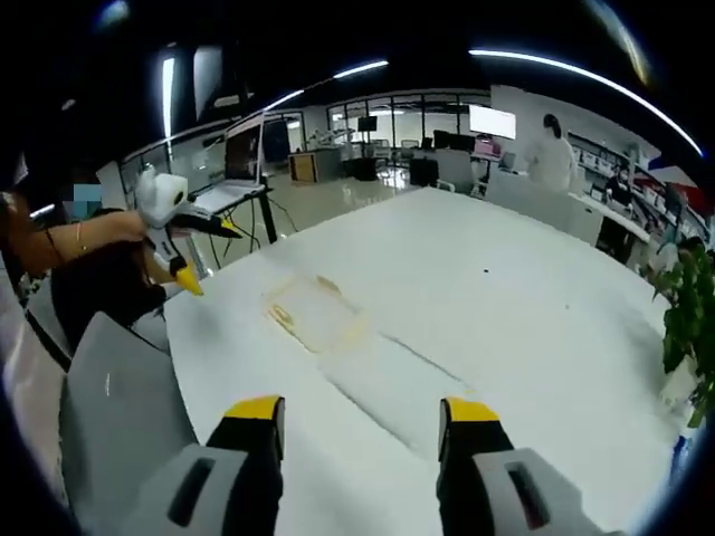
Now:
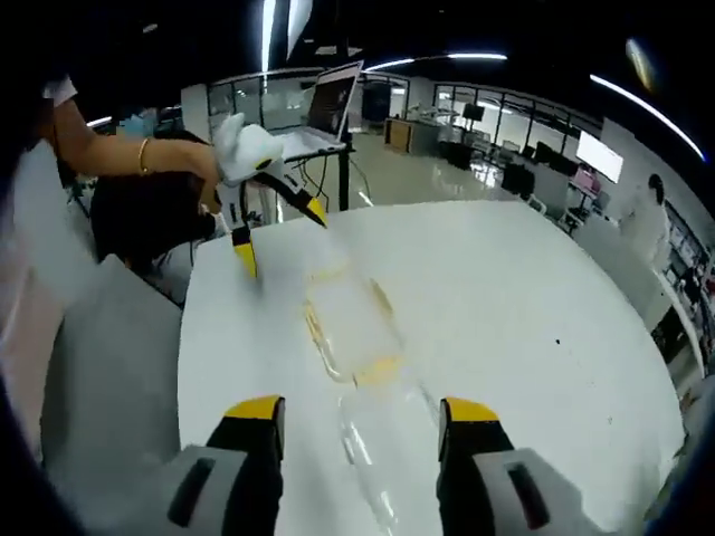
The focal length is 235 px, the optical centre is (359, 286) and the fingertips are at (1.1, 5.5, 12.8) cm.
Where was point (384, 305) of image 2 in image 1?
[332, 288]
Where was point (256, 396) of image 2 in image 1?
[254, 396]
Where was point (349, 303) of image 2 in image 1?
[305, 298]
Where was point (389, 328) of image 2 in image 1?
[343, 304]
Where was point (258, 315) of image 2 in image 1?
[231, 334]
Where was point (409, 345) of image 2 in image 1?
[364, 310]
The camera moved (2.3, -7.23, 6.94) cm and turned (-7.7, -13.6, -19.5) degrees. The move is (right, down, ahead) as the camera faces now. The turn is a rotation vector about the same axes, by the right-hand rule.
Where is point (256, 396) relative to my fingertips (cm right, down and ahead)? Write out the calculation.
Match in image 1: (254, 396)
Lens distortion: too large to triangulate
Estimated depth ≈ 23.7 cm
Right of the camera ≈ -12.1 cm
Down from the camera ≈ 13.1 cm
From the fingertips = (right, down, depth) − fingertips = (-12.1, 13.1, 23.7) − (1.1, 5.5, 12.8) = (-13.2, 7.6, 10.9) cm
Would closing now pinch that exact spot? no
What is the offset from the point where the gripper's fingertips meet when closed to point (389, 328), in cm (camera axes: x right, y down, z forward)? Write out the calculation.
Match in image 1: (343, 304)
Lens distortion: small
With the camera's turn undone = (343, 304) rotated by (7.7, 13.6, 19.5) degrees = (398, 276)
Shift in y = 276 − 328 = -52 px
Pixels from centre = 276 − 286 = -10 px
Depth = (focal length × move down − pixels from centre × move ahead) ÷ shift = (235 × (-7.23) − (-10) × 6.94) ÷ (-52) = (-1699.05 − (-69.4)) ÷ (-52) = -1629.65 ÷ (-52) = 31.3 cm
Right of the camera = (x − centre x) × depth ÷ focal length = (389 − 359) × 31.3 ÷ 235 = 4.0 cm
Down from the camera = (y − centre y) × depth ÷ focal length = (328 − 286) × 31.3 ÷ 235 = 5.6 cm
From the fingertips = (right, down, depth) − fingertips = (4.0, 5.6, 31.3) − (1.1, 5.5, 12.8) = (2.9, 0.1, 18.5) cm
Would closing now pinch that exact spot? no
